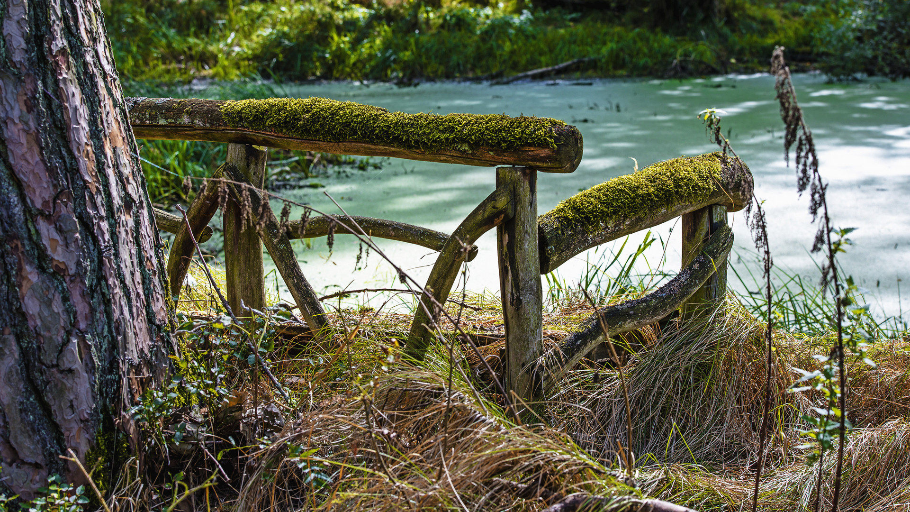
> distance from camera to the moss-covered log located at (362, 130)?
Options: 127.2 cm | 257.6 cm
257.6 cm
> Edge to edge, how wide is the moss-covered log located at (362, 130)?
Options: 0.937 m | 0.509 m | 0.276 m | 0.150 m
0.150 m
